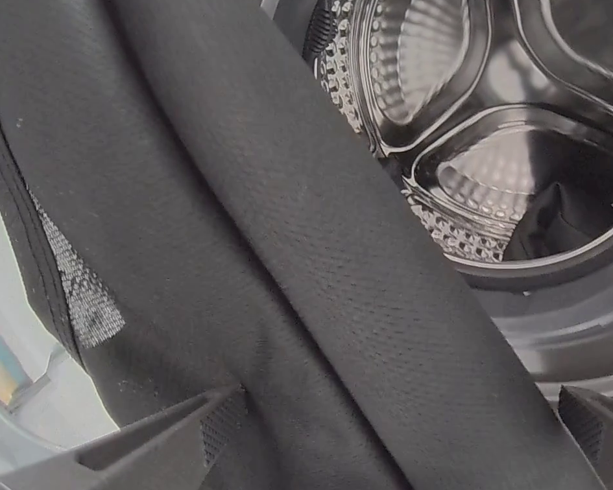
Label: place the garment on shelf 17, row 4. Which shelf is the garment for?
The garment is for shelf 17.

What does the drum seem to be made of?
Shiny metal

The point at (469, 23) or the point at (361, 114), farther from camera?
The point at (361, 114).

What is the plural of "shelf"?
Shelves

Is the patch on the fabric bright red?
No, the patch on the fabric is light grey.

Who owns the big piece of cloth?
Can't tell from the photo

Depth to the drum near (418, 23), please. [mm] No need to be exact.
397 millimeters.

